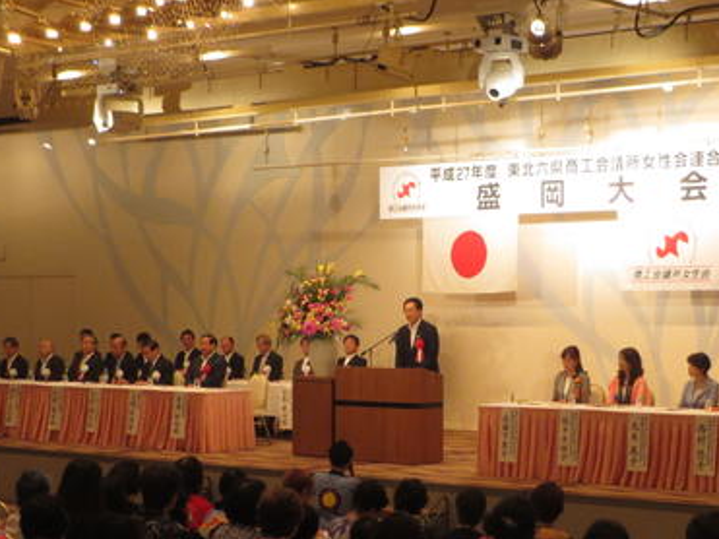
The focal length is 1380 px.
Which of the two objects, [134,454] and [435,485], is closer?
[435,485]

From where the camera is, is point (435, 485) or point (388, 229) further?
point (388, 229)

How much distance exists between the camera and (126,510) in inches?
233

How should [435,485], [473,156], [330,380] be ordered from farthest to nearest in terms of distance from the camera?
[473,156] → [330,380] → [435,485]

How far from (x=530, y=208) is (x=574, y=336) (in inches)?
52.9

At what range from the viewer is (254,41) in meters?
13.4

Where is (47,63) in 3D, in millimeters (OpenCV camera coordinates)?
(-2864, -1893, 13001)

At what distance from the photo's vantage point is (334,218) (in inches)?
599

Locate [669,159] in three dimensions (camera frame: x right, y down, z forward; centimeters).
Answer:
(273, -96, 1206)

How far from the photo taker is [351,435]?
11.3 m

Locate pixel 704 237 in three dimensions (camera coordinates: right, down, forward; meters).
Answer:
(3.03, -0.28, 11.99)

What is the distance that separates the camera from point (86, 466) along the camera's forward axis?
6056 mm

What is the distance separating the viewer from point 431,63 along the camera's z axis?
12.0 m

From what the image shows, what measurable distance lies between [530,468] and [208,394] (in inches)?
134

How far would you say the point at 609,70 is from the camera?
11345 millimetres

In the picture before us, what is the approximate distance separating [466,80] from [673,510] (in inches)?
181

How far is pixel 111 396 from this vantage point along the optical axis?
12.5 m

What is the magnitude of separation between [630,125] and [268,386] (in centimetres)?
429

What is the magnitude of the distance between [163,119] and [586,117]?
13.8ft

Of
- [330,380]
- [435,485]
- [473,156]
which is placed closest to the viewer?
[435,485]

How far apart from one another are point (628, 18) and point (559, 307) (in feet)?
9.47

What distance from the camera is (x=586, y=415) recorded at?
9.58 metres

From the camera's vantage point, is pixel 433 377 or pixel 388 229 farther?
pixel 388 229
